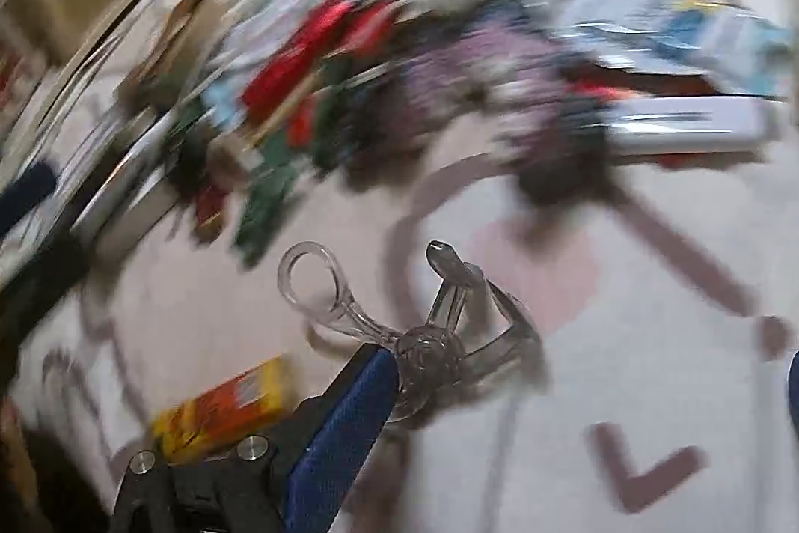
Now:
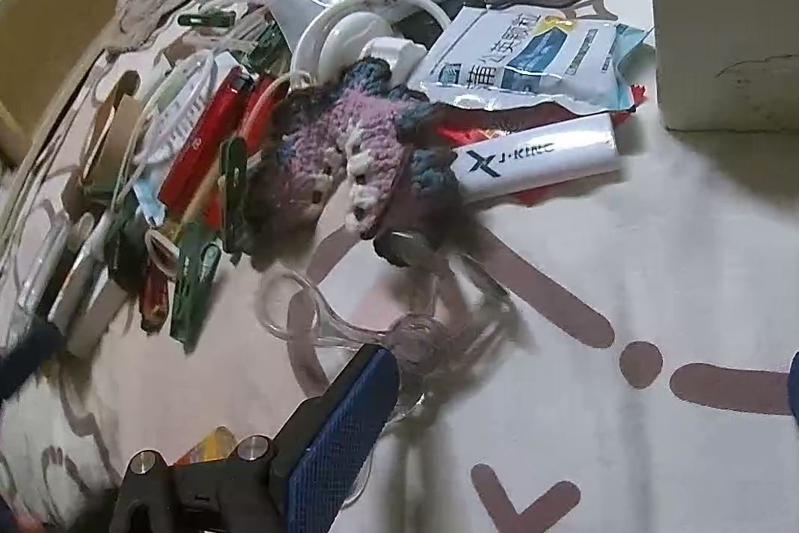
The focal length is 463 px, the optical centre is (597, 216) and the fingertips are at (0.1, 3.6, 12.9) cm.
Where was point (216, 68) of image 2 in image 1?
out of view
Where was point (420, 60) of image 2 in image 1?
[558, 11]
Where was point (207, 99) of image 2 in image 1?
[306, 13]
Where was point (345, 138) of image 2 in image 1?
[483, 69]
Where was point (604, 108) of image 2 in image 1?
[746, 91]
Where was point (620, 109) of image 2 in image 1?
[763, 95]
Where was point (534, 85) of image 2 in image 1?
[679, 57]
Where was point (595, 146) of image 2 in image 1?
[747, 124]
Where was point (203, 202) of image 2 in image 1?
[290, 114]
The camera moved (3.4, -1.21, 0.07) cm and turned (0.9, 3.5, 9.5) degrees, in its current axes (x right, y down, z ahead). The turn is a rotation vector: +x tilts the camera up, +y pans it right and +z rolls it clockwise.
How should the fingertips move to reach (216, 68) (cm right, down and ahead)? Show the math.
Same point in image 1: out of view, so can't triangulate
Depth: about 18.3 cm
Right of the camera: about -21.3 cm
Down from the camera: about -8.3 cm
Offset = (right, down, depth) - fingertips = (-21.3, -8.3, 18.3) - (0.1, 3.6, 12.9) = (-21.4, -11.9, 5.4) cm
Between the fingers? no
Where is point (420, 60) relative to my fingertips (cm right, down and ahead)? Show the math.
Same point in image 1: (558, 11)
Lens distortion: too large to triangulate
Depth: about 17.7 cm
Right of the camera: about -7.5 cm
Down from the camera: about -6.6 cm
Offset = (right, down, depth) - fingertips = (-7.5, -6.6, 17.7) - (0.1, 3.6, 12.9) = (-7.6, -10.2, 4.8) cm
Between the fingers? no
